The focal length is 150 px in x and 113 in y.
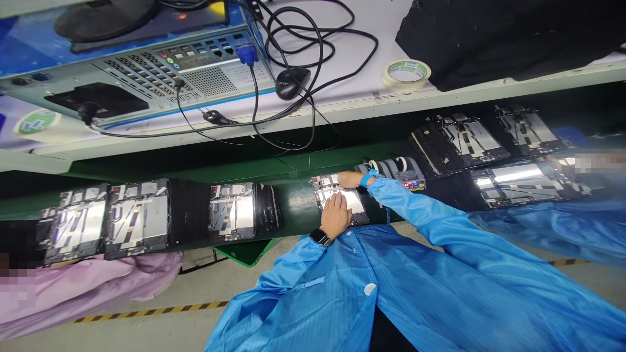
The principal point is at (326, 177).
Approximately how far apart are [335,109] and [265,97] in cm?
17.2

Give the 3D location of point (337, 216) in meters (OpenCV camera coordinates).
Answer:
(0.031, 0.152, 0.446)

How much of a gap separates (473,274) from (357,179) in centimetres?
30.2

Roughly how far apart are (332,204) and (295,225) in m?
0.33

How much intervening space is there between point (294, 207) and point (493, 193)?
0.70 metres

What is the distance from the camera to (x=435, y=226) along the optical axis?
1.044 ft

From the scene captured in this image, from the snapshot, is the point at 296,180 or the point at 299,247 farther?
the point at 296,180

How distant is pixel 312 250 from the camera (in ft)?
1.27

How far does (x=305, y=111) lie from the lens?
1.083ft

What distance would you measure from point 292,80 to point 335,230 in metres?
0.48

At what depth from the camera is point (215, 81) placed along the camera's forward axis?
0.32 metres

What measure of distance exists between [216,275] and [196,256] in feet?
0.95

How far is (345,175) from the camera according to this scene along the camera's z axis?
44.6 cm

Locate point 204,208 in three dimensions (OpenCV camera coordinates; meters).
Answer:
(-0.410, 0.139, 0.514)

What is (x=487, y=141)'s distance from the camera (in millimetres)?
479

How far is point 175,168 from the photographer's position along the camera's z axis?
875 mm

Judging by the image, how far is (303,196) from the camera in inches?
28.83

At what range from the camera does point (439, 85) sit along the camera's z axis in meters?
0.32

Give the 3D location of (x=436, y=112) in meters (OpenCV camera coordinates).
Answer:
(0.363, -0.284, 0.509)
